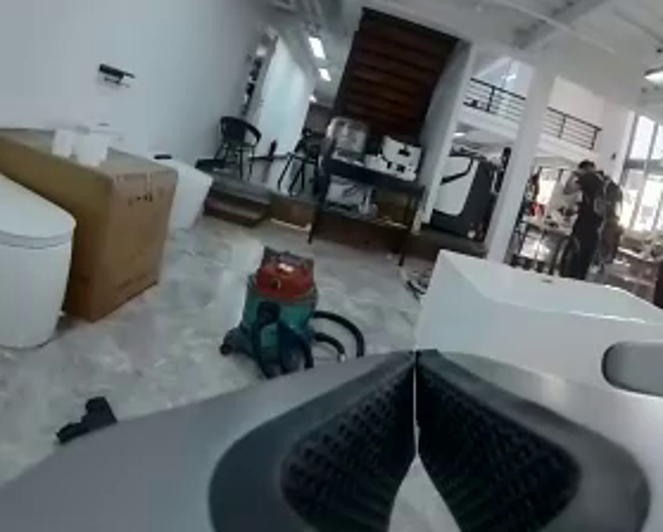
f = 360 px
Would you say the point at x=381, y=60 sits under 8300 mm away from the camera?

Yes

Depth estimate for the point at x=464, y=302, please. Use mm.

The point at x=464, y=302 sits about 1636 mm away.

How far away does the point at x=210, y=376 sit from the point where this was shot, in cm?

147.8 cm, roughly.

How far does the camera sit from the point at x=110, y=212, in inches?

The point at x=110, y=212 sits about 55.3 in away.

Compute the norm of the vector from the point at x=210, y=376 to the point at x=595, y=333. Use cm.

About 168.9 cm.

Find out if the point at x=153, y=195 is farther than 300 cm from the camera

No

